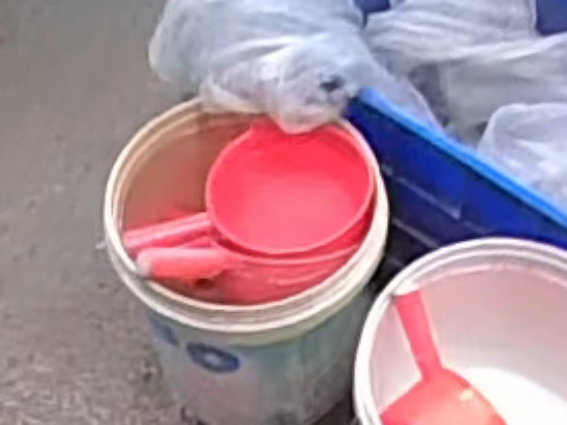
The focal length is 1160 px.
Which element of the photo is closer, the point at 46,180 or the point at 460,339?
the point at 460,339

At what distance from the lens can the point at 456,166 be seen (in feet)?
4.568

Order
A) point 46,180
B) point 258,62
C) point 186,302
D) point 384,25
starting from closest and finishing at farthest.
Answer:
point 186,302, point 258,62, point 384,25, point 46,180

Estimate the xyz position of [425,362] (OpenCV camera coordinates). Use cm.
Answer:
(15.6, 16.4, 127.0)

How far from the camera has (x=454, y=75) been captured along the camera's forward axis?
153.8cm

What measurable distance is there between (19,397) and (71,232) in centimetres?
27.8

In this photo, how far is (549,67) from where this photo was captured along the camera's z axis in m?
1.598

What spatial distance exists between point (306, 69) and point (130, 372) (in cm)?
50.2

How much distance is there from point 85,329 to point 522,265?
658 mm

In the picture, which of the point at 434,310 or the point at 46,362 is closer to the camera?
the point at 434,310

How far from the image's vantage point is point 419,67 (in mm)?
1521

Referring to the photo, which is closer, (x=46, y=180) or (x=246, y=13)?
(x=246, y=13)

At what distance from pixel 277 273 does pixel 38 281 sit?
539 mm

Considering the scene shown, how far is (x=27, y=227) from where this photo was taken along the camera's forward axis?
5.791ft

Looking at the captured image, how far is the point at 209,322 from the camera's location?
1251 millimetres

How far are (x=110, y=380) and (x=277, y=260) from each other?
413 mm

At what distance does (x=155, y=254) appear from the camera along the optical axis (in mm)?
1277

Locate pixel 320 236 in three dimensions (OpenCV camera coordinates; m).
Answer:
(0.042, 0.026, 1.305)

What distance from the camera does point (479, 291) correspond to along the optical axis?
1.284 metres

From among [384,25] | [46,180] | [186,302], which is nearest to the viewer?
[186,302]

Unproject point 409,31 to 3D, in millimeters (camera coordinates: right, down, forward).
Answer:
(172, -246, 1567)

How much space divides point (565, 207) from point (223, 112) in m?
0.430

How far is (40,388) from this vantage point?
1.591m
